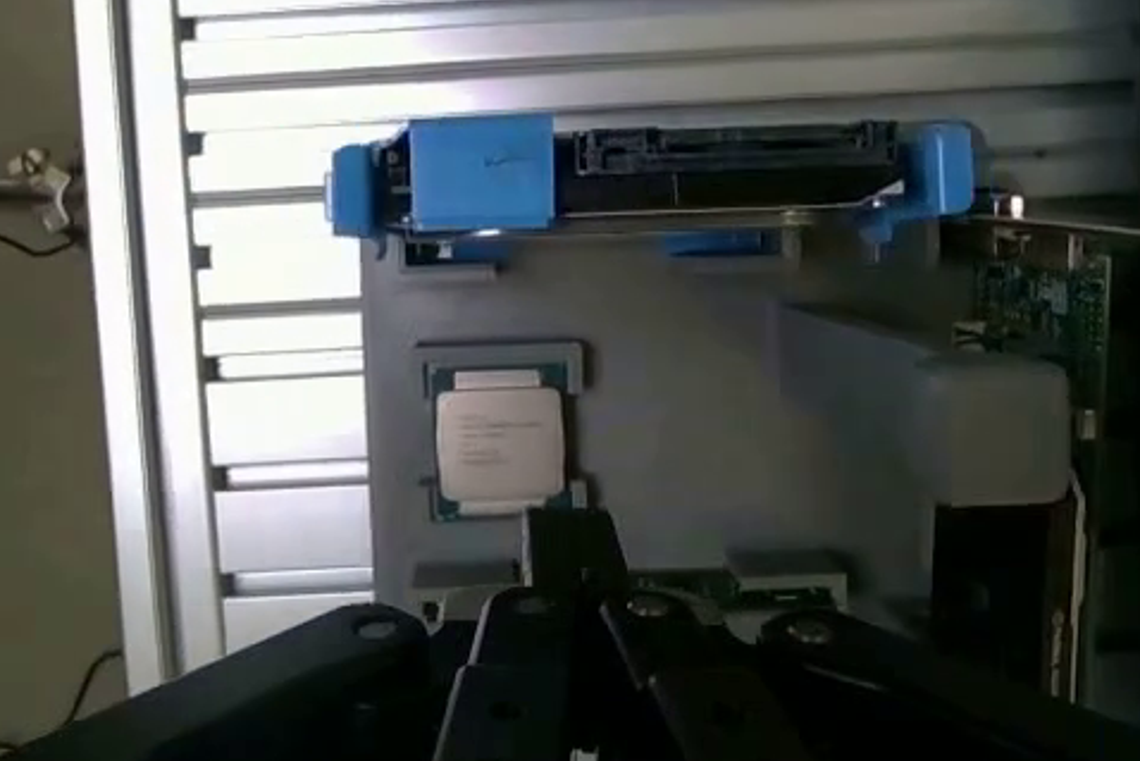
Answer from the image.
the cpu @ (499,442) measured width = 42 millimetres
the cpu @ (499,442) → the grey holder @ (733,406) length = 82 millimetres
closer to camera (the grey holder @ (733,406) vs the hard drive @ (649,168)) = The hard drive
the cpu @ (499,442) depth value = 310 millimetres
